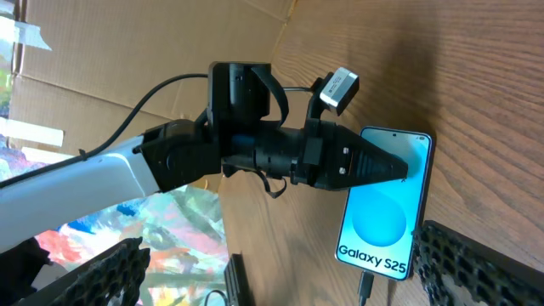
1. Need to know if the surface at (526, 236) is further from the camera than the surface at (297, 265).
No
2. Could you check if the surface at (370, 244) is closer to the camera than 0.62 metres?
Yes
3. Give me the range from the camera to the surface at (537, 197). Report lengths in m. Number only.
0.194
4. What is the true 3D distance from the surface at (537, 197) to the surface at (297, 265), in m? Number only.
0.312
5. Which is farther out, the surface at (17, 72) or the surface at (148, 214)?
surface at (148, 214)
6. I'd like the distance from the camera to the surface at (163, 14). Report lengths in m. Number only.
0.714
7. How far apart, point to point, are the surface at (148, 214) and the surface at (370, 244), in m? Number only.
0.876
